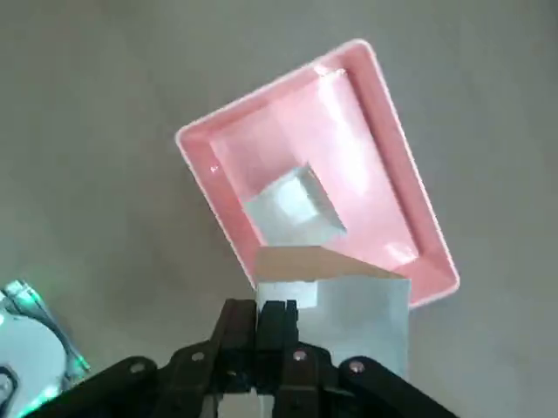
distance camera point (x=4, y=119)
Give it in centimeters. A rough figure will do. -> 50
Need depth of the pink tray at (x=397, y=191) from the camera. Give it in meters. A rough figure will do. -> 0.49
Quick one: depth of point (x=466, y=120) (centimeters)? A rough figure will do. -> 47
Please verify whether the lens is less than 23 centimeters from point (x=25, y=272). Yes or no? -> no
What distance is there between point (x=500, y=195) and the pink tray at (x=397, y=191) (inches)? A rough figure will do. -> 6
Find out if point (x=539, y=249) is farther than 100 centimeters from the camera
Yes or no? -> no
